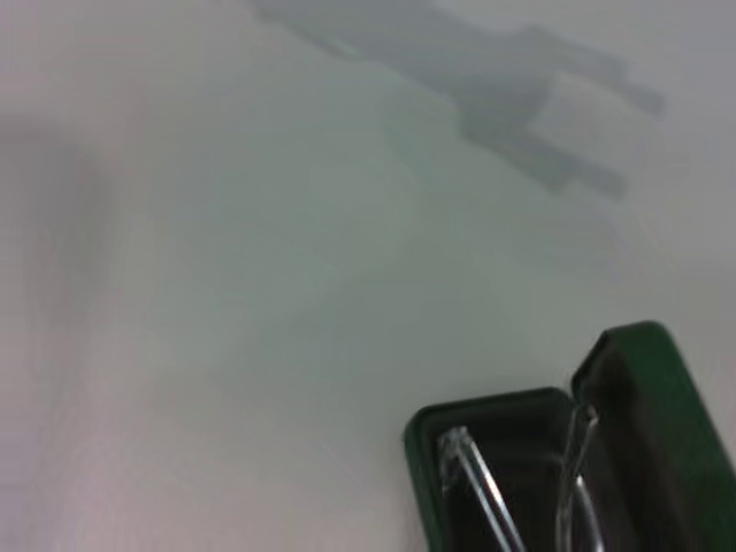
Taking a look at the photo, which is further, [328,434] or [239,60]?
[239,60]

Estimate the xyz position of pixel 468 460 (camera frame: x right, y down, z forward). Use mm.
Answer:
(33, 64, 245)

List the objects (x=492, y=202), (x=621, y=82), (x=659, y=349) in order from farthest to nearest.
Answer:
(x=621, y=82), (x=492, y=202), (x=659, y=349)

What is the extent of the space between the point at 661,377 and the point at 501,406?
0.210 feet

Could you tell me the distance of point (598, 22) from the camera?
0.405 metres

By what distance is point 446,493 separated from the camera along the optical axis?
0.242m

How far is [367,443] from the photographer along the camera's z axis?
0.258 m

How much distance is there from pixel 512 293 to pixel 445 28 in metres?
0.159

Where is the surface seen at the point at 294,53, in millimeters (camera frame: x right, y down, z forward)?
(-39, -110, 340)

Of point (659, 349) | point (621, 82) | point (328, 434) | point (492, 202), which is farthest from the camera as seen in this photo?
point (621, 82)

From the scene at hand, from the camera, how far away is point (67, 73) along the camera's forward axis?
0.992ft

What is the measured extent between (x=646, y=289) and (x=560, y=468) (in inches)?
4.23

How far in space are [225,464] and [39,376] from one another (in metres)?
0.070

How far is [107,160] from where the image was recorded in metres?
0.287

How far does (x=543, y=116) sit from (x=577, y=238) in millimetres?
73

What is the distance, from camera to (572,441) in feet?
0.842

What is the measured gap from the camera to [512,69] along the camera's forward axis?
0.371 metres

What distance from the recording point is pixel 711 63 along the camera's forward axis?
15.94 inches

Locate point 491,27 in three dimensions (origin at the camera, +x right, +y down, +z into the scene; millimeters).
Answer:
(63, -138, 383)

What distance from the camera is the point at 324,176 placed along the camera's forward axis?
1.018 ft

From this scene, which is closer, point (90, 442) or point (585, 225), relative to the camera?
point (90, 442)

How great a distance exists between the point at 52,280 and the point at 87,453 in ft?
0.219
